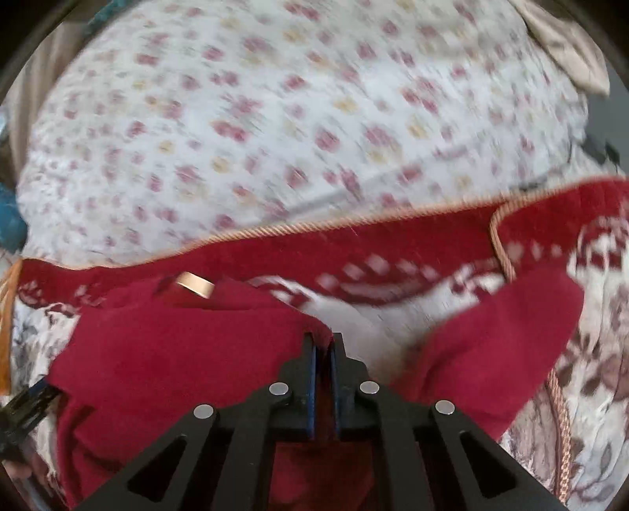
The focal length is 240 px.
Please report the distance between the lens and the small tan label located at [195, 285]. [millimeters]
241mm

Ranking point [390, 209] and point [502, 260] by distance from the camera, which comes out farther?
Point [390, 209]

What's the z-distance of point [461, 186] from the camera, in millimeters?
257mm

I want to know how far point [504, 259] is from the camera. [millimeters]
213mm

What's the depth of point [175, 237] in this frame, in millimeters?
316mm

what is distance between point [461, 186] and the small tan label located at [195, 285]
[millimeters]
344mm

